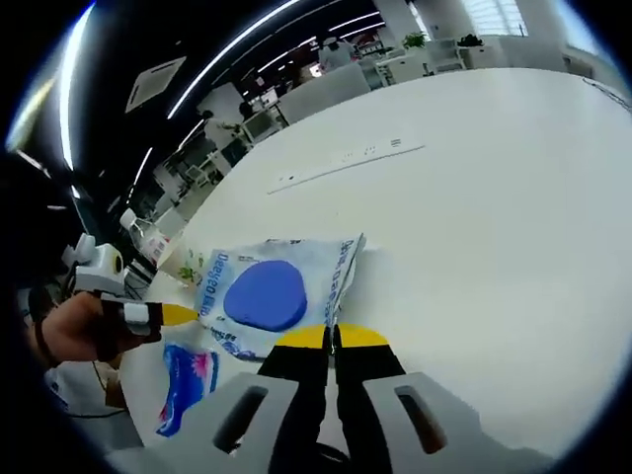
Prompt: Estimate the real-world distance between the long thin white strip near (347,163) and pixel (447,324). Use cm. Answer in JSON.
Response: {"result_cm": 27.2}

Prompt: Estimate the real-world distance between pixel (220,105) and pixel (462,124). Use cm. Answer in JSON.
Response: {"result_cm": 557.7}

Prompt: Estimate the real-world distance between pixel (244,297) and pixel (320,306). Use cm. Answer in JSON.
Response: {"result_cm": 8.8}

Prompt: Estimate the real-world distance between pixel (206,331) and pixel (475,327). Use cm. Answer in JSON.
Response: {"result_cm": 26.6}

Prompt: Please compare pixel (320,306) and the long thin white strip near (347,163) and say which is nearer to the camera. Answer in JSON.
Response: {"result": "pixel (320,306)"}

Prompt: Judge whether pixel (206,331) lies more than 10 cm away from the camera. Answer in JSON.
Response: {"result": true}

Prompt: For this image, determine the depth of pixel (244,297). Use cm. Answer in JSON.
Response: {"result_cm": 19.1}

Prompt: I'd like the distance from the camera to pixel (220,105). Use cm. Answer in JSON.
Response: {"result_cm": 400.9}

